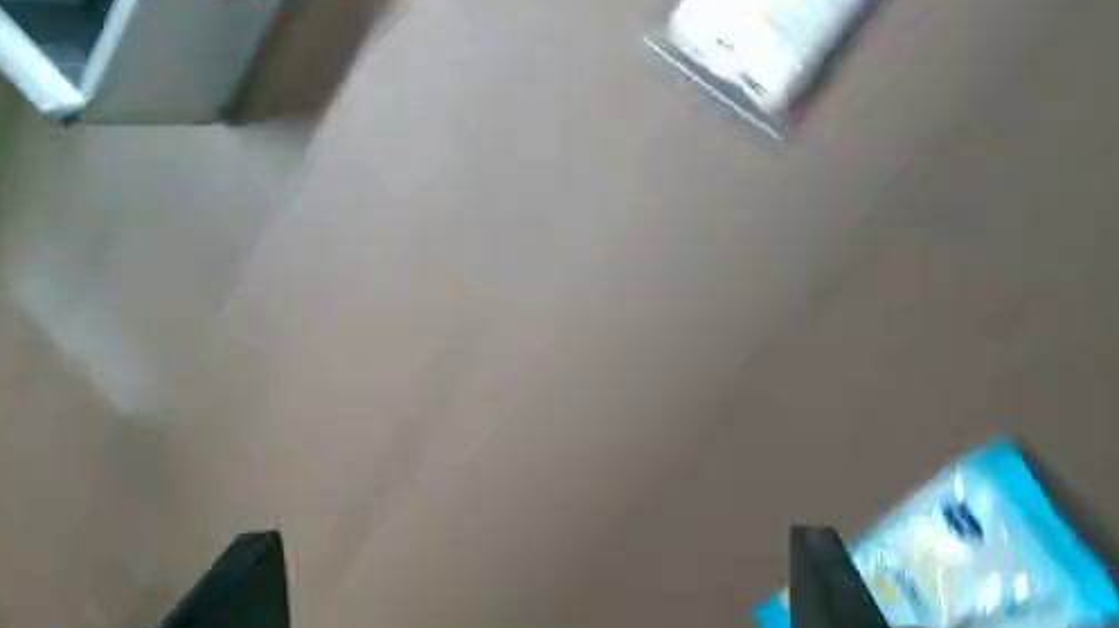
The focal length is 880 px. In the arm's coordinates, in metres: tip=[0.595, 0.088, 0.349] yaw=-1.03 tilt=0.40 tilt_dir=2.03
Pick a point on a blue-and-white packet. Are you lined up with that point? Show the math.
Blue-and-white packet: pixel (953, 563)
Where the gripper would land: (829, 279)
Offset right in the image ≈ 0.066 m
Offset up in the image ≈ -0.146 m
Image right, in the arm's axes = (cos(yaw), sin(yaw)) = (cos(-1.03), sin(-1.03)) = (0.515, -0.857)
Image up, in the arm's axes = (-sin(yaw), cos(yaw)) = (0.857, 0.515)
Move = offset right · image right + offset up · image up = 0.066 · (0.515, -0.857) + (-0.146) · (0.857, 0.515) = (-0.091, -0.132) m
Target = tip + move = (0.595, 0.088) + (-0.091, -0.132) = (0.504, -0.044) m
Length of the move = √((-0.091)² + (-0.132)²) = 0.160 m
Lined up (within 0.02 m)? 0.160 ≥ 0.02, so no
